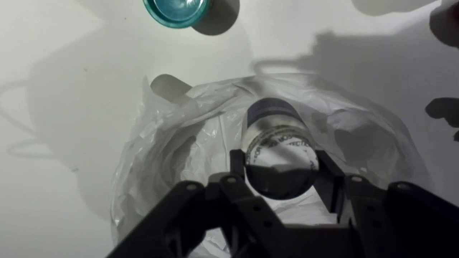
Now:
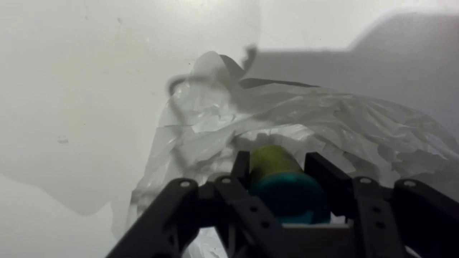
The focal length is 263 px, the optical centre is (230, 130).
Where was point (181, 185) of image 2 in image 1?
on the gripper
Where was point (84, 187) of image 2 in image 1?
[101, 203]
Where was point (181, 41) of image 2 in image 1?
[132, 71]
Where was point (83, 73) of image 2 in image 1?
[74, 114]
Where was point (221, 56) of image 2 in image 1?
[163, 74]
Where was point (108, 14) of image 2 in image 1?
[77, 66]
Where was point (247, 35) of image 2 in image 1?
[177, 52]
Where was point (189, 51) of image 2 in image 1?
[139, 77]
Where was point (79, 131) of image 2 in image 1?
[84, 159]
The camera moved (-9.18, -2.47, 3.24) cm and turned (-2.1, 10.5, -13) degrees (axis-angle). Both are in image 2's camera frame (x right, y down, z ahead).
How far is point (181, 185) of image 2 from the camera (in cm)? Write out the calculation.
Same point in image 1: it moves with the camera, so can't triangulate
Estimated depth ≈ 11.9 cm
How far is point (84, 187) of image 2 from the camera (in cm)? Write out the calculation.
Same point in image 1: (101, 203)
Lens distortion: small
Without the rotation = (101, 203) rotated by (2.1, -10.5, 13) degrees = (22, 161)
Parallax in x = 22 − 84 = -62 px
Pixels from centre = 22 − 230 = -208 px
Depth = (focal length × move right − pixels from centre × move ahead) ÷ parallax = (263 × (-9.18) − (-208) × 3.24) ÷ (-62) = (-2414.34 − (-673.92)) ÷ (-62) = -1740.42 ÷ (-62) = 28.1 cm
